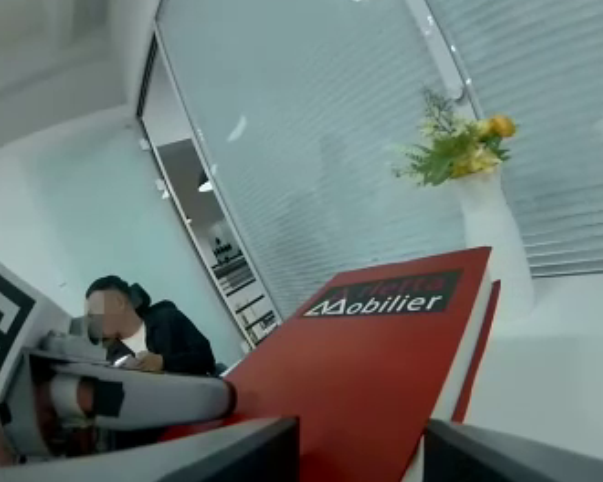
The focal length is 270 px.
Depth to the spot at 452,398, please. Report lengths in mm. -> roughly 101 millimetres
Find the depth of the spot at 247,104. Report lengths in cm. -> roughly 94.0 centimetres
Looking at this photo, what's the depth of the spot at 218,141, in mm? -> roughly 1181 millimetres
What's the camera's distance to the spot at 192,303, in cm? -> roughly 207.1 centimetres
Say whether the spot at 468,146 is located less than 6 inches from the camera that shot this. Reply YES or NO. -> NO
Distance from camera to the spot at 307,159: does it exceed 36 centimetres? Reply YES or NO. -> YES
